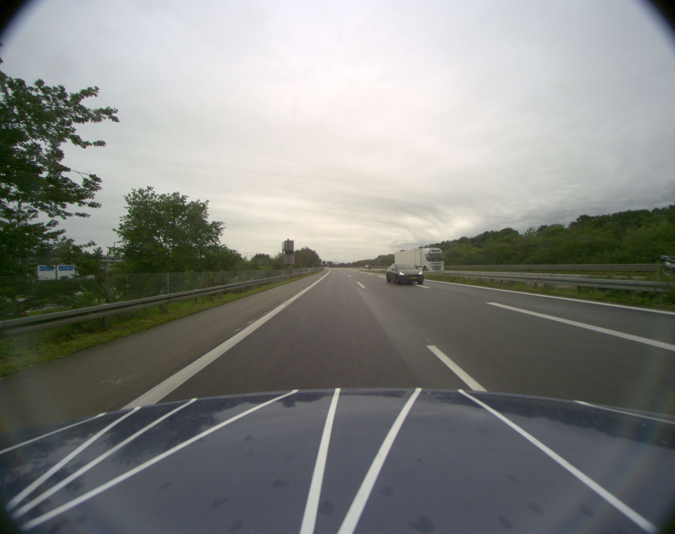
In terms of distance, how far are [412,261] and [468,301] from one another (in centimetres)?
3318

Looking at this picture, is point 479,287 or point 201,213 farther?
point 201,213

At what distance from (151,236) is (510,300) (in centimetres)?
2645

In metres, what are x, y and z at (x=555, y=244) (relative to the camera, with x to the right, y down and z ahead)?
(28.68, -2.96, 31.49)

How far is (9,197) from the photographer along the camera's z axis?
8494 millimetres

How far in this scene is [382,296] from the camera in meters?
12.3

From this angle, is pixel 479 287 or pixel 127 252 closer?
pixel 479 287

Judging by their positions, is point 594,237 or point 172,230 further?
point 594,237

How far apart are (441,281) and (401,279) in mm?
3353

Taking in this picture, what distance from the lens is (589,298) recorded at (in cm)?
863

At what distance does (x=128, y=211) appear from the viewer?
69.6ft

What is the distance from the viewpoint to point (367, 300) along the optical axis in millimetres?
11372

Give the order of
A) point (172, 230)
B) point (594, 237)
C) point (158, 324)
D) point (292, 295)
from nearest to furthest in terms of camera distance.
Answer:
point (158, 324) < point (292, 295) < point (172, 230) < point (594, 237)

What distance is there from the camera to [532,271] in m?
28.1

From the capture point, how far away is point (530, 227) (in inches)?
1437

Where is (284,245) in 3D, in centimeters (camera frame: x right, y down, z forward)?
(-782, -310, 3552)

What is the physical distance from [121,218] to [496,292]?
30.1m

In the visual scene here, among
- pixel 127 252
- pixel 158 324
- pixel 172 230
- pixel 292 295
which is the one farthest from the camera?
pixel 172 230

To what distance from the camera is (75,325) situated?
5271 millimetres

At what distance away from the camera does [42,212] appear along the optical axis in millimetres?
9362

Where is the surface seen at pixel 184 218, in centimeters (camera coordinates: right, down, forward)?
(-1545, -484, 2423)

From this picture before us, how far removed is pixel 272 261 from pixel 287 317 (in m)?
53.0

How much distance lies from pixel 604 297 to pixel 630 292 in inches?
30.1
